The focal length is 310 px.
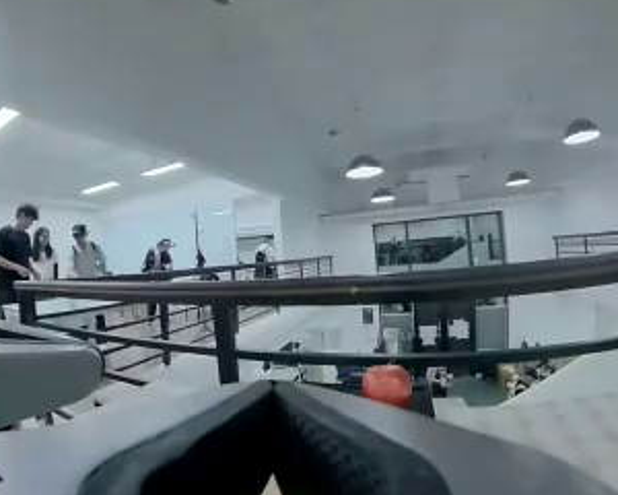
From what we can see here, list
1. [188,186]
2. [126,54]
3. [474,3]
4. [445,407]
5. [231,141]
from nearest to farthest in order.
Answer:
[445,407] → [126,54] → [474,3] → [231,141] → [188,186]

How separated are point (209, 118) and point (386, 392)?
140.05 inches

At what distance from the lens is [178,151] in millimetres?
3039

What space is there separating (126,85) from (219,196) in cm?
336.6

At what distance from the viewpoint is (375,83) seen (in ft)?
12.581

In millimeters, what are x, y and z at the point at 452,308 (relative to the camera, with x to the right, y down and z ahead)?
(3553, 1513, 7435)

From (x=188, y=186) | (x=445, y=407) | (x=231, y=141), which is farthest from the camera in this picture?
(x=188, y=186)

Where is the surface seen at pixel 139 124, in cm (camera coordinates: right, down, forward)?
(-158.6, -115.5, 254.2)

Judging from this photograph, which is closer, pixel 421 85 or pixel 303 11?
pixel 303 11

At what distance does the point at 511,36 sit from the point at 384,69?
5.244 ft

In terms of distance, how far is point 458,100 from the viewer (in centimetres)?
417.5

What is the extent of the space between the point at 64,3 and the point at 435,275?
122.86 inches

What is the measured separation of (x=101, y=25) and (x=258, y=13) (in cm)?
147.9

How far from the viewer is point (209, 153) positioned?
344.7cm

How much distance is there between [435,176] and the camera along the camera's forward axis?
6.011 metres

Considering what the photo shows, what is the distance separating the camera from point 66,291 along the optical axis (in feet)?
3.983

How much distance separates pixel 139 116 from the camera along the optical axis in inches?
99.36

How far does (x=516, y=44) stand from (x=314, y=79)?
8.368 ft

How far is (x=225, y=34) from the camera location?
9.111 ft

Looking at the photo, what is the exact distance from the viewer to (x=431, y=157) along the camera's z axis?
5.839 m

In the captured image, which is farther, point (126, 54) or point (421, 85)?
point (421, 85)

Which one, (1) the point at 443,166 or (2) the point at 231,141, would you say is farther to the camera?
(1) the point at 443,166

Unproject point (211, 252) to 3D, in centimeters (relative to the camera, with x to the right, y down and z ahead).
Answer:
(-178.8, 10.4, 551.8)
